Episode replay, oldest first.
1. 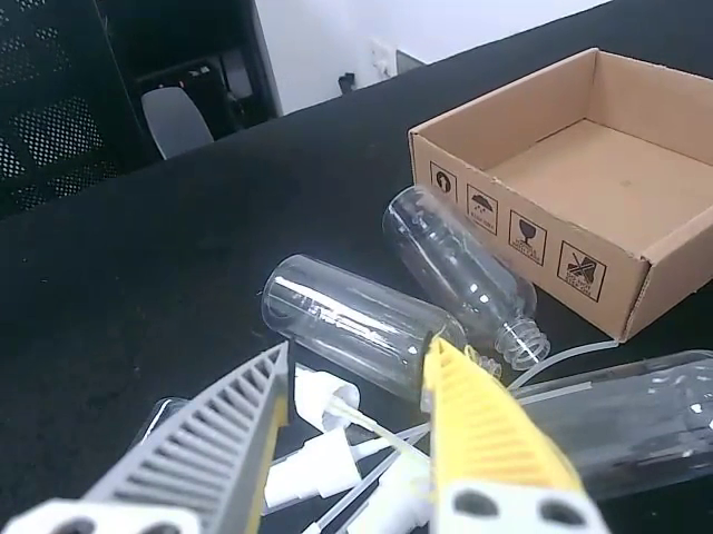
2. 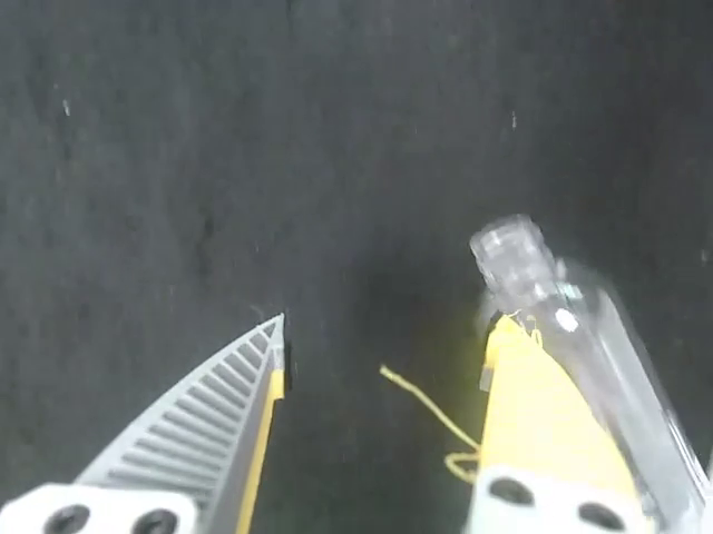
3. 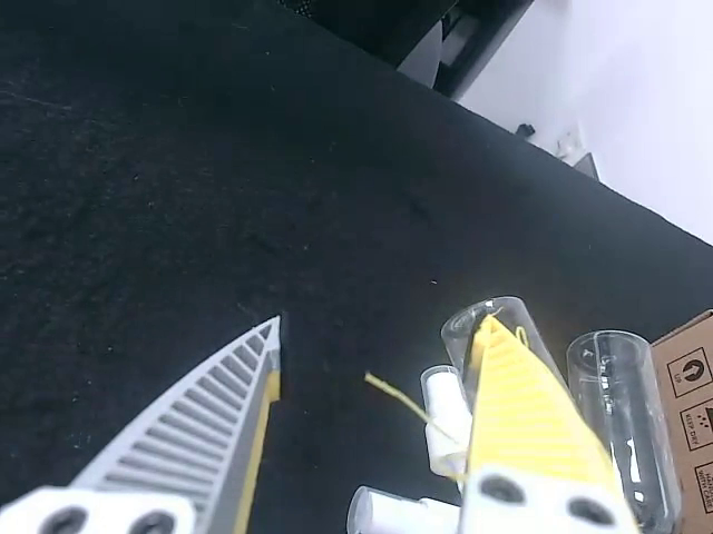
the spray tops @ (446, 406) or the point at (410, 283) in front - The spray tops @ (446, 406).
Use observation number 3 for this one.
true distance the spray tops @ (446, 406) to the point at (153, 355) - 11.6 cm.
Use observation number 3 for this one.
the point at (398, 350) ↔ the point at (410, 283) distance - 4.3 cm.
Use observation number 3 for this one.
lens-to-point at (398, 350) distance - 23.3 cm.
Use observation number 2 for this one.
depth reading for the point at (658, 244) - 16.3 cm.
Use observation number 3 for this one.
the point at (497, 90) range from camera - 172.9 cm.
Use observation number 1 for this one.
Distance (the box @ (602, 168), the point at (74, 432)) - 36.7 cm.
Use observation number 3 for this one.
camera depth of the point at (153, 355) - 18.5 cm.
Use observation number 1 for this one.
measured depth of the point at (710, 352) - 22.5 cm.
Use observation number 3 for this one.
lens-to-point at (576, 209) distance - 38.3 cm.
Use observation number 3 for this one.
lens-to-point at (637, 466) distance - 21.2 cm.
